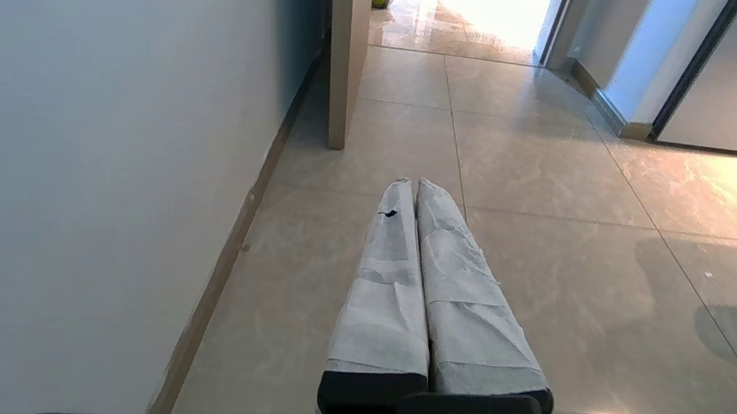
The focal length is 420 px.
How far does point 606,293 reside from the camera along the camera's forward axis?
3.506 feet

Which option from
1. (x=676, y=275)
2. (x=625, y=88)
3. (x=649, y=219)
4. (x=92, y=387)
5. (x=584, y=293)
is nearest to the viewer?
(x=92, y=387)

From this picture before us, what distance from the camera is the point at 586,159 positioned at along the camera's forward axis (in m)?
1.55

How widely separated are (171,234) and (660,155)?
1.75 metres

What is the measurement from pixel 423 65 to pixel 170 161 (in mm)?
1636

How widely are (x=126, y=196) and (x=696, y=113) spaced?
6.240 feet

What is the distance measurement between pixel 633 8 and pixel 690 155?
647 mm

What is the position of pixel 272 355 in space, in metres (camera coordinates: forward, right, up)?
(0.863, -0.198, -0.304)

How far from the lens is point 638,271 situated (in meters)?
1.14

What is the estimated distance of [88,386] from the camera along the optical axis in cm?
53.4

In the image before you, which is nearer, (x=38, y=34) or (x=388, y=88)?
(x=38, y=34)

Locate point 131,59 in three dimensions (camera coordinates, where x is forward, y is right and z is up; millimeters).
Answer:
(541, -301, 188)

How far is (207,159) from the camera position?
83.0cm

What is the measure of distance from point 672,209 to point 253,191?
1331mm

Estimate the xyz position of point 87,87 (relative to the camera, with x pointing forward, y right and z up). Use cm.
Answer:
(46.6, -30.8, 13.1)

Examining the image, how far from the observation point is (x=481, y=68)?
2.12 meters

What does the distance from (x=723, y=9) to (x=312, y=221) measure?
4.973ft

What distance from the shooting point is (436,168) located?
1418mm

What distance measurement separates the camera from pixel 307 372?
84.3cm

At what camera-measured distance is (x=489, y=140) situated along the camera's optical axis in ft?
5.23

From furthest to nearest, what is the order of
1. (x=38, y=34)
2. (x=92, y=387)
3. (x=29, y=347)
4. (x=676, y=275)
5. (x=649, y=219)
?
(x=649, y=219) → (x=676, y=275) → (x=92, y=387) → (x=29, y=347) → (x=38, y=34)

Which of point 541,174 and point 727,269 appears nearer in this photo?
point 727,269

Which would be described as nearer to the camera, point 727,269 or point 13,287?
point 13,287
